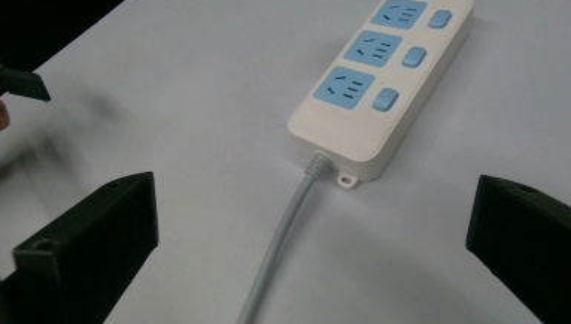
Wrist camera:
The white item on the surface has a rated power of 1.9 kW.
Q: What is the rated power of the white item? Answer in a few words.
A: 1.9 kW
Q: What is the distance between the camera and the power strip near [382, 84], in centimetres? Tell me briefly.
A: The power strip near [382, 84] sits about 22.6 cm away.
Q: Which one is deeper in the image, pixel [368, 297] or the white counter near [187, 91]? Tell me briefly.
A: The more distant is the white counter near [187, 91].
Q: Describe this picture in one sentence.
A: A white power strip with blue sockets and switches lies on a pale surface with its grey cable running towards the camera, between two black gripper fingers.
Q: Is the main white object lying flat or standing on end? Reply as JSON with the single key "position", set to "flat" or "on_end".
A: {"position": "flat"}
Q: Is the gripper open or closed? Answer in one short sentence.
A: The gripper is open.
